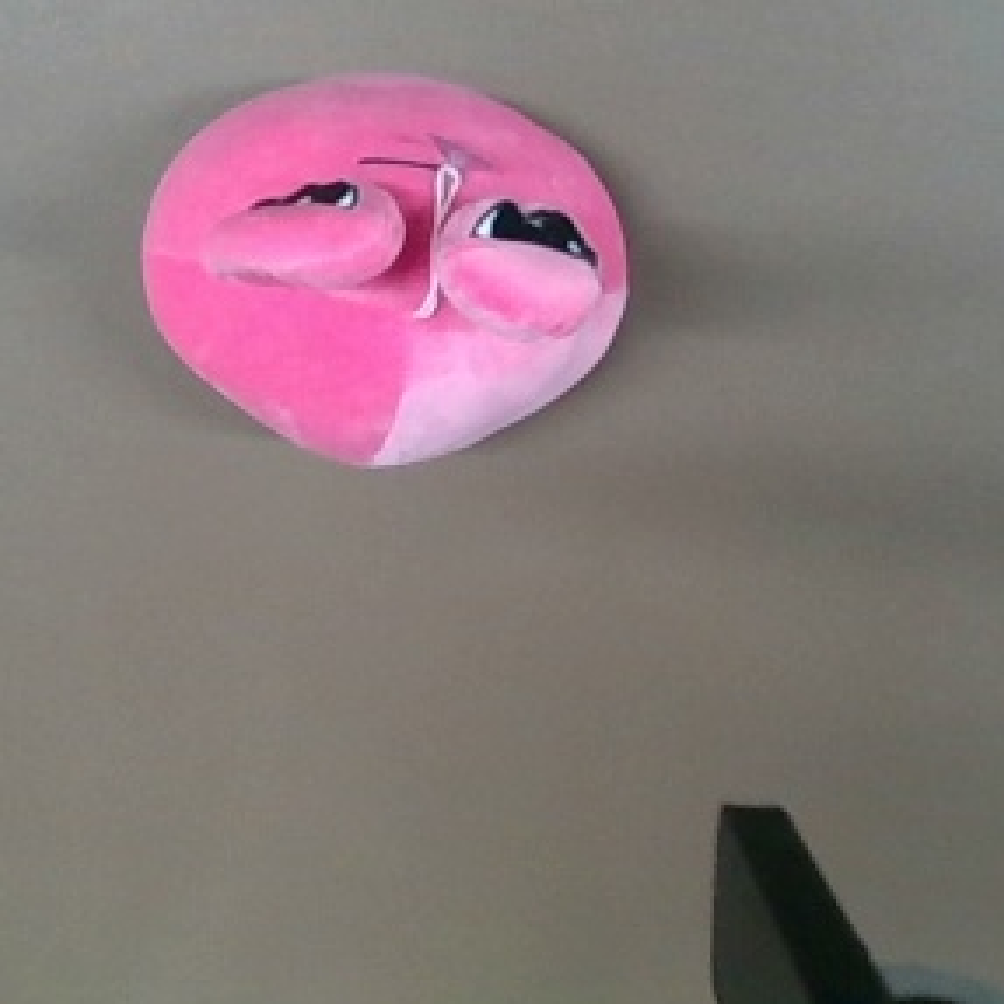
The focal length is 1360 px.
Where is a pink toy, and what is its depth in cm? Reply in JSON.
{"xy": [379, 257], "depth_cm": 41.6}
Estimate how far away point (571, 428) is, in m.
0.607
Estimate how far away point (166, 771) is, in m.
0.658
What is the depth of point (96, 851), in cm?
67.1
